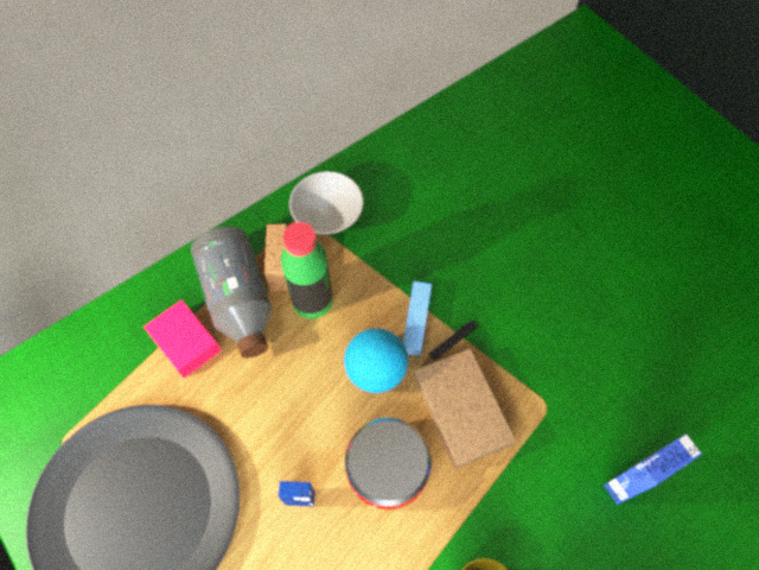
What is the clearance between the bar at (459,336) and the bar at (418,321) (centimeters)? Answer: 0.8
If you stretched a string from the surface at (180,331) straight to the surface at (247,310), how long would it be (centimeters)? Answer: 8.3
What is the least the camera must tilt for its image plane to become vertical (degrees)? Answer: 64
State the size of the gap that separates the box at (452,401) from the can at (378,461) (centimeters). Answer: 1.9
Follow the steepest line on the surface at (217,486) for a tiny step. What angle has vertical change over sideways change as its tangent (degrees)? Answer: 19
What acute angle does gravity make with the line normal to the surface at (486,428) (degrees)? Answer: 0
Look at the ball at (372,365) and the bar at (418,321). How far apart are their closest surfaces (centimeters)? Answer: 0.5
